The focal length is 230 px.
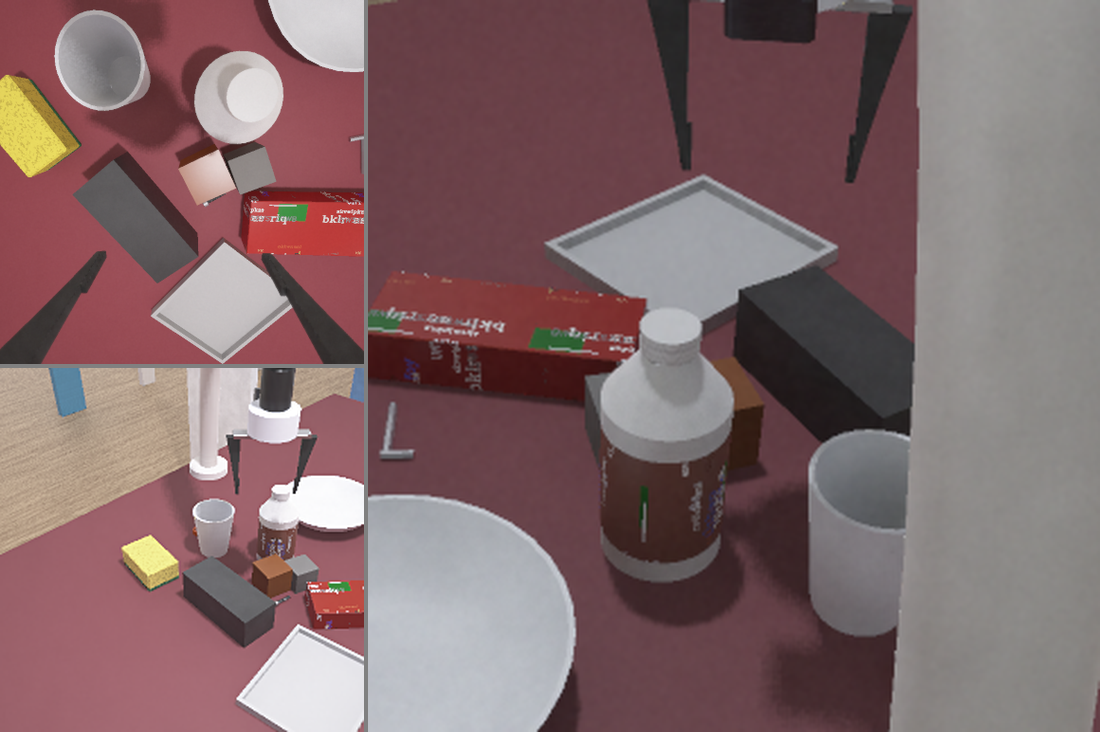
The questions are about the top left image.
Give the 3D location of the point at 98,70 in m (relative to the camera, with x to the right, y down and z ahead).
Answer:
(-0.090, -0.119, 0.251)

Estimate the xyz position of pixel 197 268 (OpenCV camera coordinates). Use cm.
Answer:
(2.2, 12.4, 33.3)

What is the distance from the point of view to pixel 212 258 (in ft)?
1.07

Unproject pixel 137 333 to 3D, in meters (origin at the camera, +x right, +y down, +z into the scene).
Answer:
(-0.075, 0.253, 0.389)

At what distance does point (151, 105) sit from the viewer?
283 mm

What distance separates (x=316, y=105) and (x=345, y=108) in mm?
33

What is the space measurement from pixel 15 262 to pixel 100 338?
188 mm

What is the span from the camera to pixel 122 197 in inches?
10.21

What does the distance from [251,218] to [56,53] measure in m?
0.25

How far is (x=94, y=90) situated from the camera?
0.23 m

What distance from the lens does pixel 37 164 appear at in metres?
0.27

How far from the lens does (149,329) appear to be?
384 millimetres

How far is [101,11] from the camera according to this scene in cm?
18.0

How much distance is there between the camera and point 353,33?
24.8 cm

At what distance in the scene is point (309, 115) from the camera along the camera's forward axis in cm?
27.8
